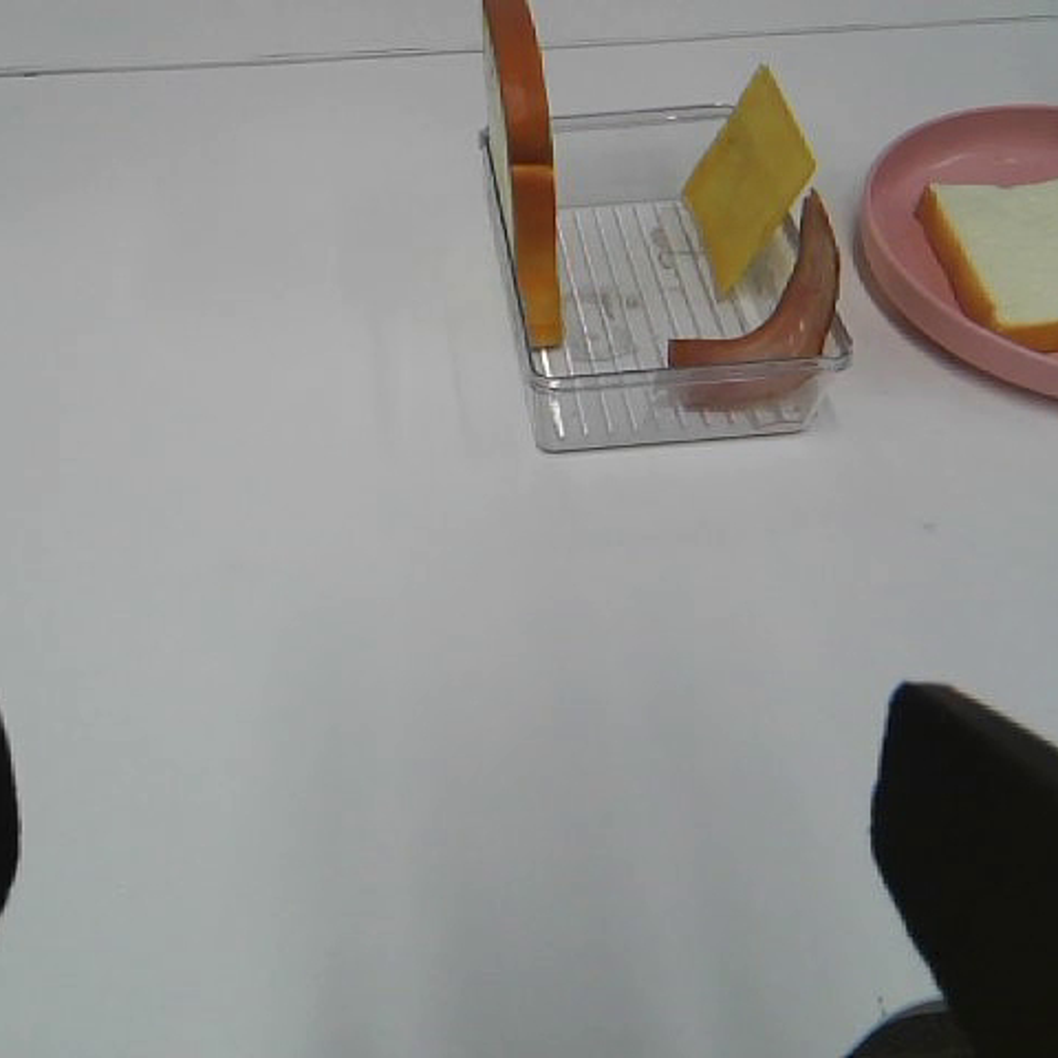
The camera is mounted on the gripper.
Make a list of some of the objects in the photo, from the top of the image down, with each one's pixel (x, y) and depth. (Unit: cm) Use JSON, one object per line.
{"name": "bread slice", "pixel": [521, 139], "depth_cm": 43.6}
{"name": "yellow card", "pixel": [761, 157], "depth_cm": 51.6}

